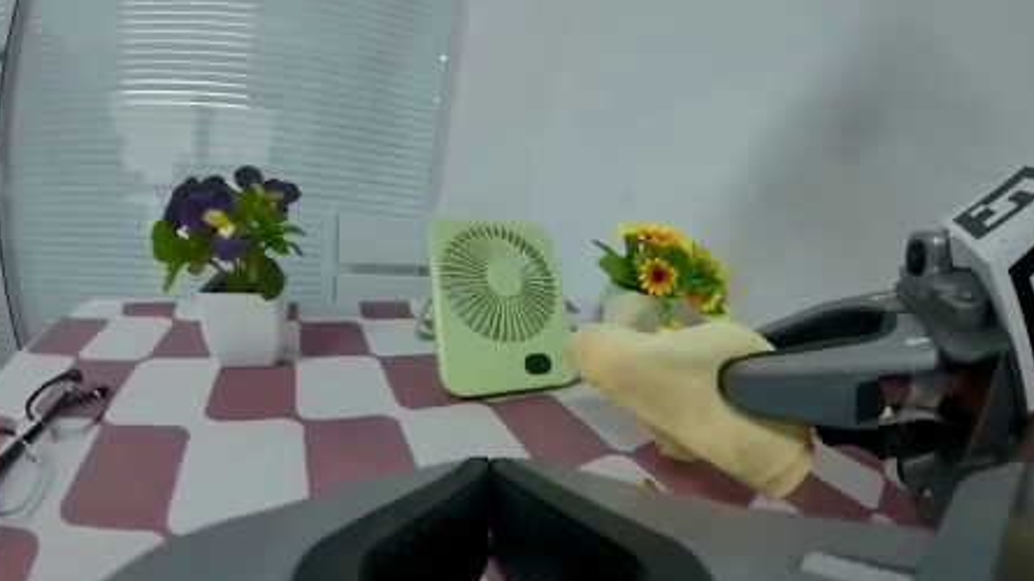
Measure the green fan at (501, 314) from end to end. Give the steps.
Actual size ≈ 15.6 cm
Opposite edges: (493, 221), (508, 392)
Size in the image = √((508 − 493)² + (392 − 221)²) = 172 px
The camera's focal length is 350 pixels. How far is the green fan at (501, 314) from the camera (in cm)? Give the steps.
Depth = focal length × actual size / size in the image = 350 × 15.6 / 172 = 31.7 cm
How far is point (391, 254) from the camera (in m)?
0.751
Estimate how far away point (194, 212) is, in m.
0.197
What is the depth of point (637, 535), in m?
0.060
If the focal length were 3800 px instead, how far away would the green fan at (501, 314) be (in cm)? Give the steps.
Depth = focal length × actual size / size in the image = 3800 × 15.6 / 172 = 344.7 cm
